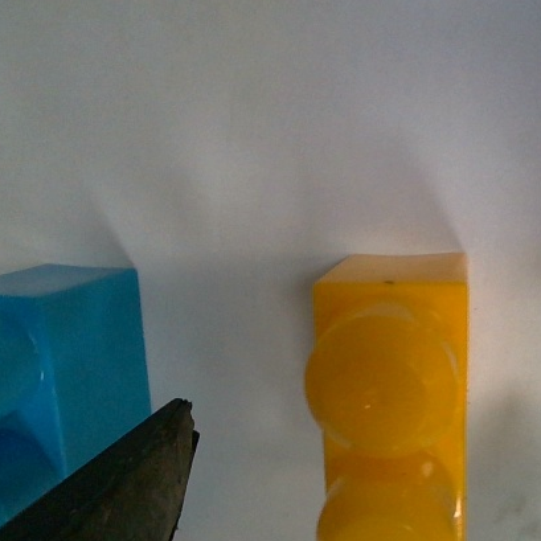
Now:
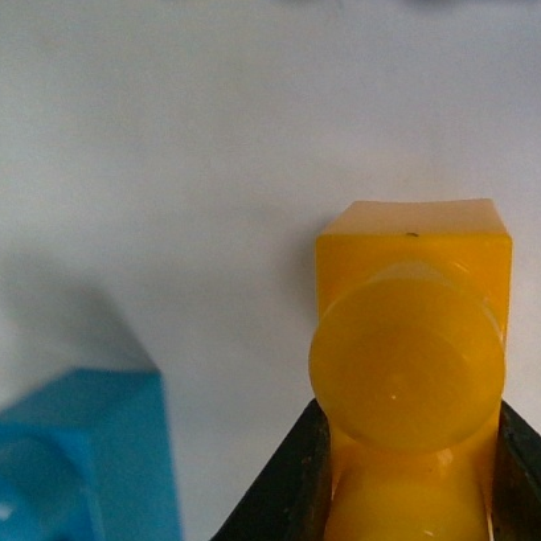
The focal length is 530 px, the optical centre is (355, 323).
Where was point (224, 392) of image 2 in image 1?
[200, 293]
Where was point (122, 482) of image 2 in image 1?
[85, 373]
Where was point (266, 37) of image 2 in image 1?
out of view
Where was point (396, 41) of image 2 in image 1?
out of view
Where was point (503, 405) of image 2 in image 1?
on the gripper
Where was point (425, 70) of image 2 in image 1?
out of view
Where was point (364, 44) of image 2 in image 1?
out of view
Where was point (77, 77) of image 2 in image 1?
out of view
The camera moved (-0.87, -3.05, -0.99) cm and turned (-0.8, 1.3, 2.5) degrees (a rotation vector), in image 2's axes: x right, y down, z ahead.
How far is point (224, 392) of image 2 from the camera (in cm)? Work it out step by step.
In image 1: (200, 293)
Lens distortion: small
With the camera's turn undone = (200, 293) rotated by (0.8, -1.3, -2.5) degrees = (185, 292)
Shift in y = 292 - 392 = -100 px
Pixels from centre = 292 - 323 = -31 px
Depth = (focal length × move down - pixels from centre × move ahead) / shift = (530 × (-3.05) - (-31) × (-0.99)) / (-100) = (-1616.5 - 30.69) / (-100) = -1647.19 / (-100) = 16.5 cm
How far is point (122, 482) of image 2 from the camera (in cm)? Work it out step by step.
In image 1: (85, 373)
Lens distortion: small
With the camera's turn undone = (85, 373) rotated by (0.8, -1.3, -2.5) degrees = (72, 378)
Shift in y = 378 - 482 = -104 px
Pixels from centre = 378 - 323 = 55 px
Depth = (focal length × move down - pixels from centre × move ahead) / shift = (530 × (-3.05) - 55 × (-0.99)) / (-104) = (-1616.5 - (-54.45)) / (-104) = -1562.05 / (-104) = 15.0 cm
